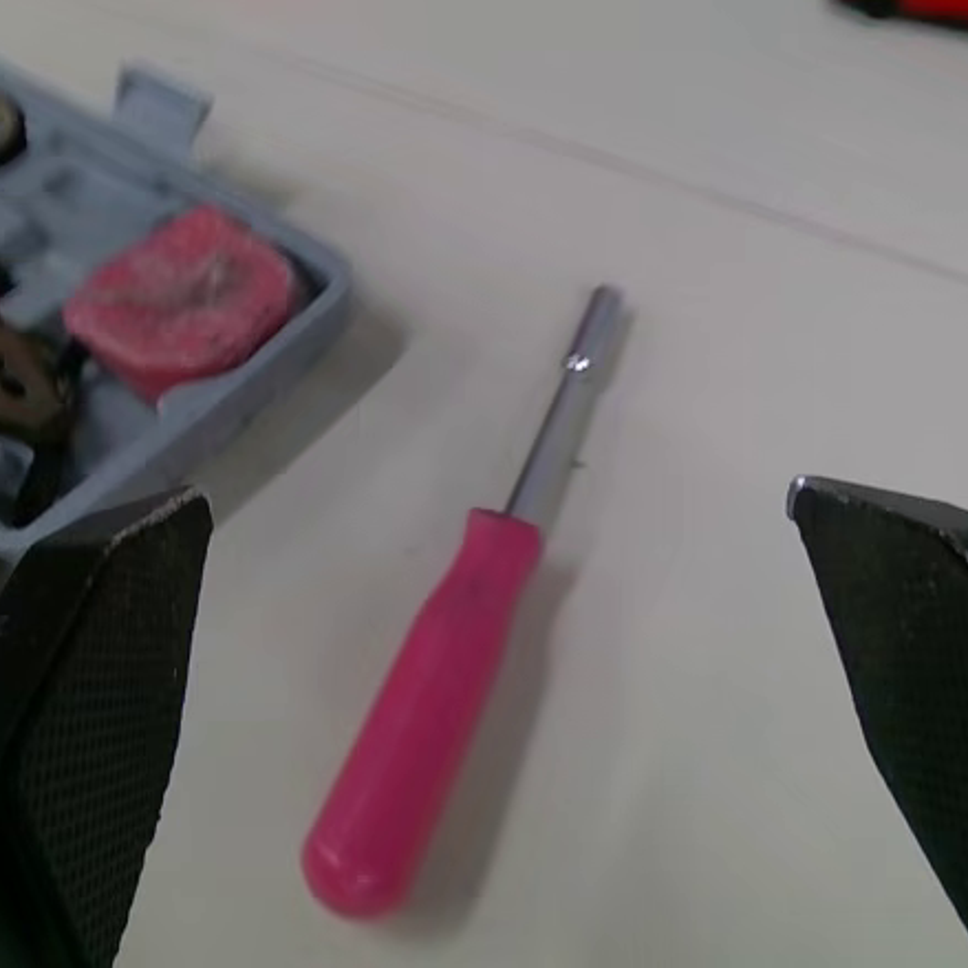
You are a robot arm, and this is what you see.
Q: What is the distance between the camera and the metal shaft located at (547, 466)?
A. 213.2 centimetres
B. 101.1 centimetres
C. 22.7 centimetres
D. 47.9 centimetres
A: C
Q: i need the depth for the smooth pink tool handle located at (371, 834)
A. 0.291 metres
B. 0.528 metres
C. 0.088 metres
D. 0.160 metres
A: D
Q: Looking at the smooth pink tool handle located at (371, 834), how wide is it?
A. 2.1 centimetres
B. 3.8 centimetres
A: A
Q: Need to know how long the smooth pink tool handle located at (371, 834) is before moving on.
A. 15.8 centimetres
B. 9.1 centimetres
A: B
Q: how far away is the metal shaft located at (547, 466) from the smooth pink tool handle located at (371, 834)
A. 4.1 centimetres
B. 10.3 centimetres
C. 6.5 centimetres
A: B
